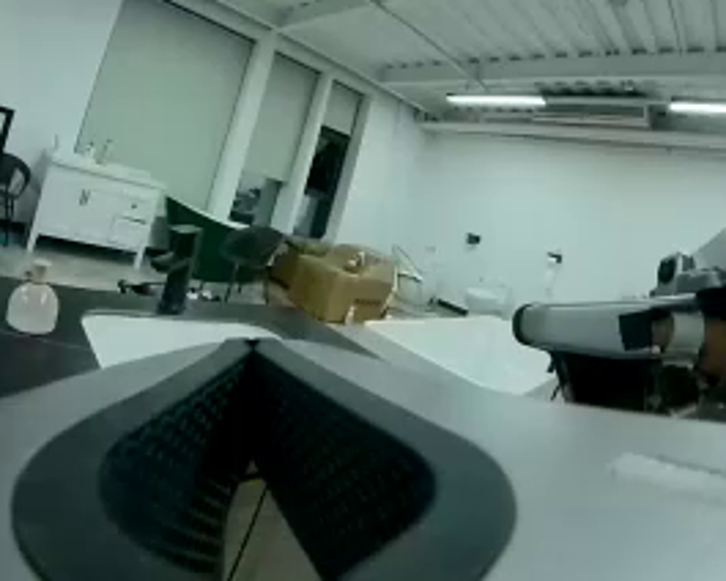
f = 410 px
Question: Can you tell me whether the bottle at (34, 302) or the spot at pixel (404, 360) is closer to the camera?
(A) the bottle at (34, 302)
(B) the spot at pixel (404, 360)
Answer: (A) the bottle at (34, 302)

Question: Looking at this photo, is the spot at pixel (595, 6) farther from the camera than the spot at pixel (554, 116)?
(A) Yes
(B) No
Answer: (B) No

Question: Not the pixel distance, the real one: how far is the spot at pixel (595, 6) from the bottle at (34, 302)?
(A) 11.7 feet
(B) 8.1 feet
Answer: (A) 11.7 feet

